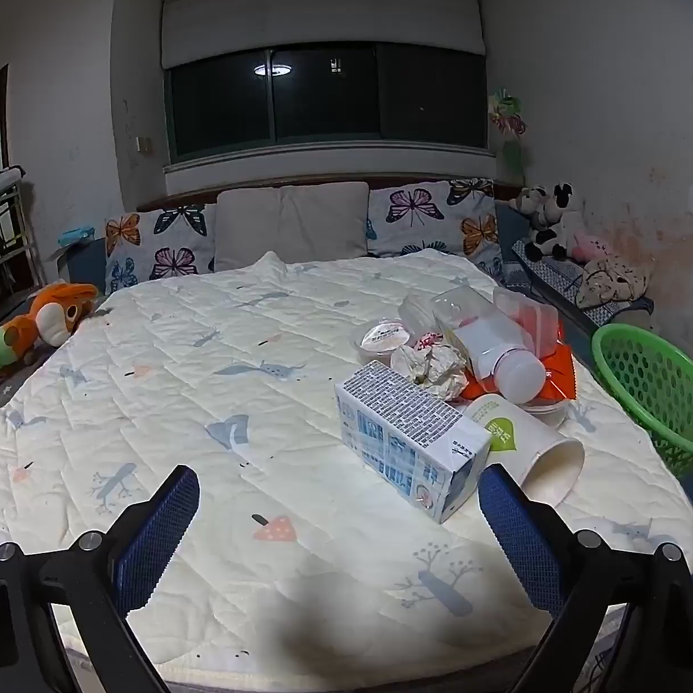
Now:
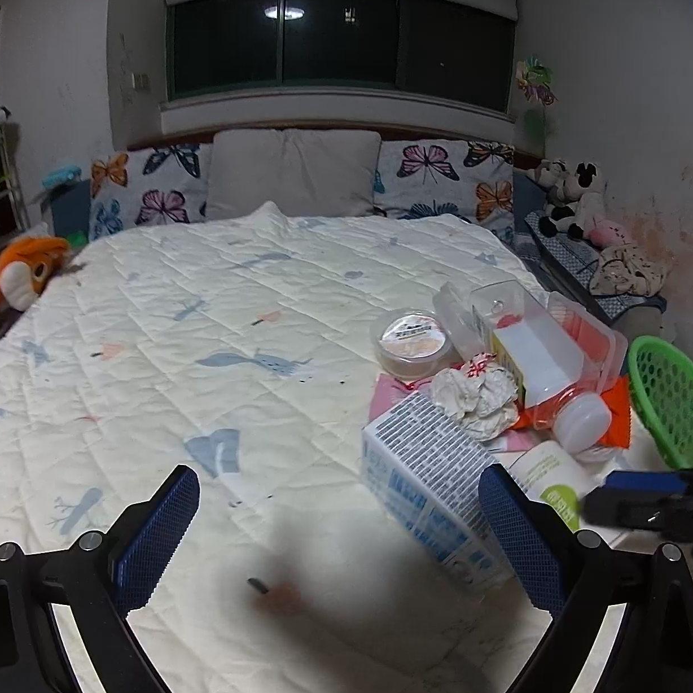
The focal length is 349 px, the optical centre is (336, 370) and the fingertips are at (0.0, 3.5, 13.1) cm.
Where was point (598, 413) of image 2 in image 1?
[529, 364]
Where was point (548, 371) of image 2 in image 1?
[487, 341]
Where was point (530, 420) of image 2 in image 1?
[481, 387]
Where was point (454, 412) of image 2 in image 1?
[407, 375]
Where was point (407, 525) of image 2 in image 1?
[379, 467]
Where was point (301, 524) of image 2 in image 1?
[295, 475]
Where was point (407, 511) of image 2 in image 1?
[375, 451]
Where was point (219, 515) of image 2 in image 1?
[231, 473]
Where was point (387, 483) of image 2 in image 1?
[357, 428]
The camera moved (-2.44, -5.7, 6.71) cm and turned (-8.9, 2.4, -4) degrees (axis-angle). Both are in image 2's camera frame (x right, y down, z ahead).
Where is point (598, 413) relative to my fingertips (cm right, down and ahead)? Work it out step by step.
In image 1: (529, 364)
Lens distortion: too large to triangulate
Depth by eye: about 16.6 cm
Right of the camera: about 15.9 cm
Down from the camera: about 2.6 cm
Offset = (right, down, depth) - fingertips = (15.9, 2.6, 16.6) - (0.0, 3.5, 13.1) = (15.9, -0.9, 3.5) cm
Between the fingers? no
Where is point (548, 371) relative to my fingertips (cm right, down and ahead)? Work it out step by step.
In image 1: (487, 341)
Lens distortion: noticeable, but triangulation still works here
Without the rotation = (487, 341) rotated by (8.9, -2.4, 4) degrees = (477, 297)
Parallax in y = 297 - 371 = -74 px
Pixels from centre = 297 - 370 = -73 px
Depth = (focal length * move down - pixels from centre * move ahead) / parallax = (349 * (-5.7) - (-73) * 6.71) / (-74) = (-1989.3 - (-489.83)) / (-74) = -1499.47 / (-74) = 20.3 cm
Right of the camera: about 14.3 cm
Down from the camera: about 0.0 cm
Offset = (right, down, depth) - fingertips = (14.3, 0.0, 20.3) - (0.0, 3.5, 13.1) = (14.3, -3.5, 7.2) cm
Between the fingers? no
